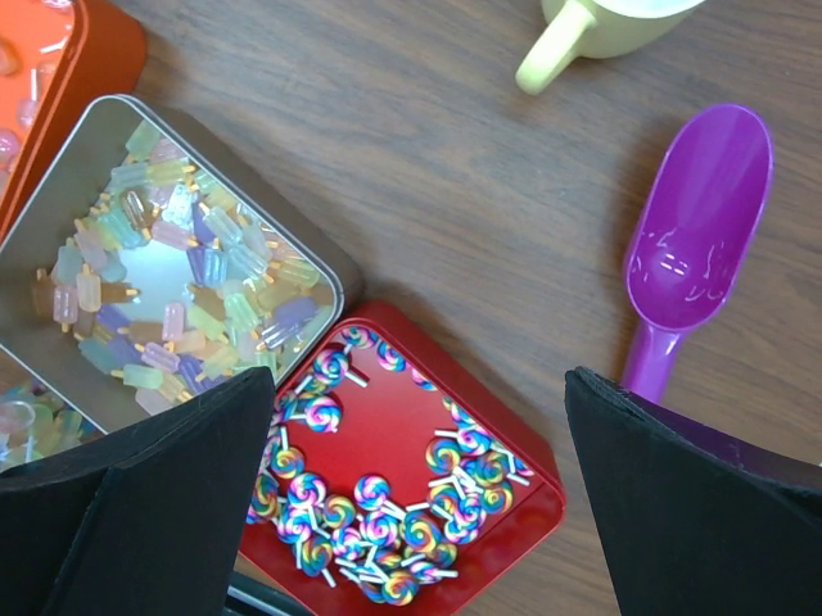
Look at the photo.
What lateral offset do the fingertips have to make up to be aligned with the yellow mug located at (x=592, y=28)? Answer in a sentence. -> Lining my fingers up with the yellow mug located at (x=592, y=28) takes a sideways move of 0.077 m to the right.
Which way is the purple plastic scoop located at (x=695, y=231) from the fingertips, left or right, and how far? Answer in a sentence. -> For the fingers to line up with the purple plastic scoop located at (x=695, y=231), the hand should shift 0.159 m to the right.
Along the direction of approach, how far does the purple plastic scoop located at (x=695, y=231) lie ahead of the tips? Answer in a sentence. -> In the gripper's forward direction, the gap from the tips to the purple plastic scoop located at (x=695, y=231) measures 0.140 m.
